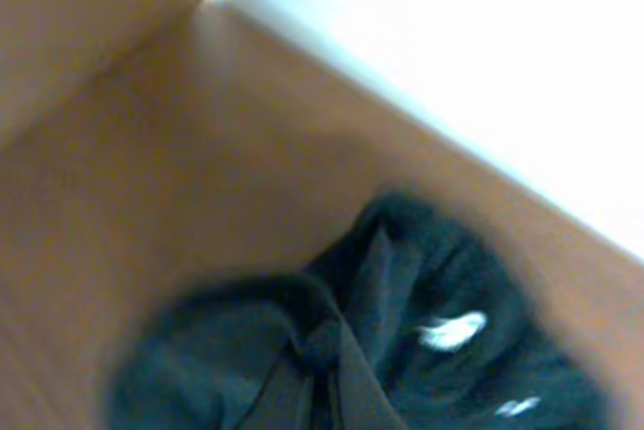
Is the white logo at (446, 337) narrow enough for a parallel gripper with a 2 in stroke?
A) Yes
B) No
A
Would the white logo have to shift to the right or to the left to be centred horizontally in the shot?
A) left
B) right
A
